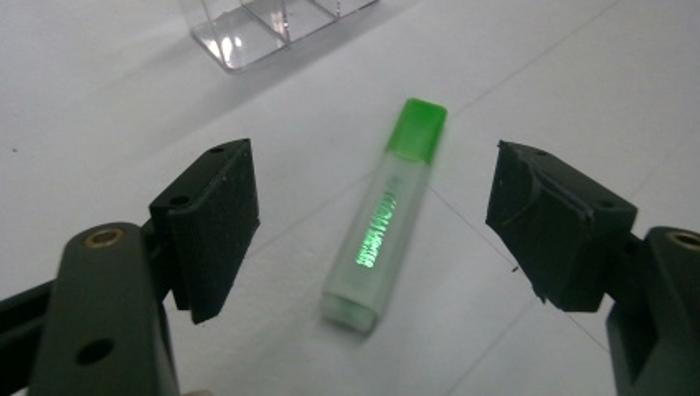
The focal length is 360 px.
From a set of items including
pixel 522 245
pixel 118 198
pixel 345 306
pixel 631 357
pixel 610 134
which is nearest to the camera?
pixel 631 357

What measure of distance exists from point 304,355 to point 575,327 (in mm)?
110

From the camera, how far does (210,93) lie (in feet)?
0.687

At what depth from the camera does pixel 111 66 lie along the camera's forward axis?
219mm

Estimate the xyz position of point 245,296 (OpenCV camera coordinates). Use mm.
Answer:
(-44, 41, 149)

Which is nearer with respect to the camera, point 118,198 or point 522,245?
point 522,245

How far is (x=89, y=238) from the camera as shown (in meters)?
0.073

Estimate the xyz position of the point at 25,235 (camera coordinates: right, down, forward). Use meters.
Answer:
(-0.147, 0.017, 0.161)

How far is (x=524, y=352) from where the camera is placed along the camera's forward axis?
0.459ft

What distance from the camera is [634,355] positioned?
0.064m

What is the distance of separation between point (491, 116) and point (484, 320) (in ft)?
0.380

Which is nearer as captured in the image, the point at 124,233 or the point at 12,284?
the point at 124,233

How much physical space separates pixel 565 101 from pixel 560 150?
4.0 cm

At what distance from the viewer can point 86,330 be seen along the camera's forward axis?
5.3cm

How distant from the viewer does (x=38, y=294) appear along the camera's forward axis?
0.066m

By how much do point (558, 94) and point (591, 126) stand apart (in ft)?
0.090

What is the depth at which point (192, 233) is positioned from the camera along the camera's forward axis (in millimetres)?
75

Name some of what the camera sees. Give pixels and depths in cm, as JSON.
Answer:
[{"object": "green highlighter", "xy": [383, 216], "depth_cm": 15.8}]
